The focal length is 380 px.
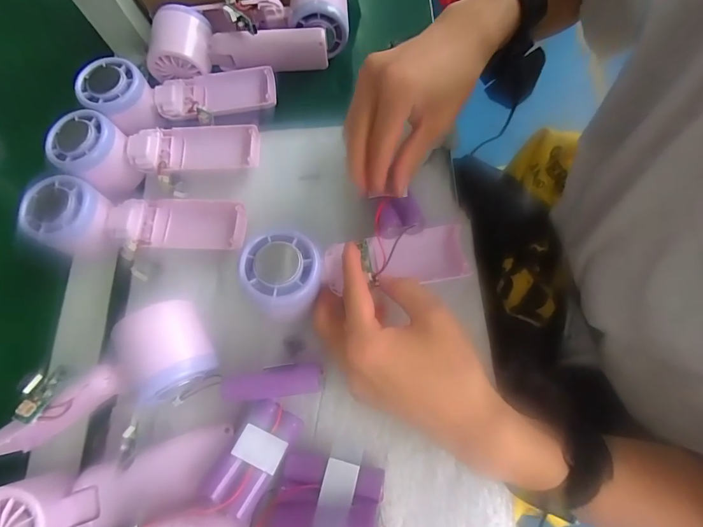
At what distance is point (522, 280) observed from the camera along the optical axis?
1.151ft

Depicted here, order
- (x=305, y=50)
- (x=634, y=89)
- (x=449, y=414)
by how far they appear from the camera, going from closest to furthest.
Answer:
1. (x=449, y=414)
2. (x=634, y=89)
3. (x=305, y=50)

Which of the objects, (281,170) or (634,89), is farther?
(281,170)

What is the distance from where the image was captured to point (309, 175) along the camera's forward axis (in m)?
0.341

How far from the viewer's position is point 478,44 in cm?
26.3

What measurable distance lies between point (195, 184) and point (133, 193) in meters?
0.066

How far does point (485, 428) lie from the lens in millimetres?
205

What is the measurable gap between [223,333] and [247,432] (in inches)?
3.30

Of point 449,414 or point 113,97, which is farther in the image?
point 113,97

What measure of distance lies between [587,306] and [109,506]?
1.153 ft

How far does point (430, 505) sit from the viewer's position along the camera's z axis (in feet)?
0.821

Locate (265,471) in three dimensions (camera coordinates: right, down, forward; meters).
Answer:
(-0.054, 0.130, 0.239)

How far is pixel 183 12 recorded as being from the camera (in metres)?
0.346

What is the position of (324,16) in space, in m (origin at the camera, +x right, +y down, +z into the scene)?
(-0.024, -0.220, 0.340)

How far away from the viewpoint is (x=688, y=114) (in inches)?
8.43

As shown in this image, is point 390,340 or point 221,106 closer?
point 390,340

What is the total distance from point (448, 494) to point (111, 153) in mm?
363

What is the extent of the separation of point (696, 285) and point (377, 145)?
0.201m

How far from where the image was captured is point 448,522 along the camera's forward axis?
247 millimetres

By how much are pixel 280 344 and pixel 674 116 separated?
29.6 cm

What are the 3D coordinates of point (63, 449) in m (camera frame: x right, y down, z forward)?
(-0.217, 0.140, 0.287)

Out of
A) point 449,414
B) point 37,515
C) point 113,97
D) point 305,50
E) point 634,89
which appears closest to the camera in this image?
point 449,414

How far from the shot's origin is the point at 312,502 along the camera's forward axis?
0.237m
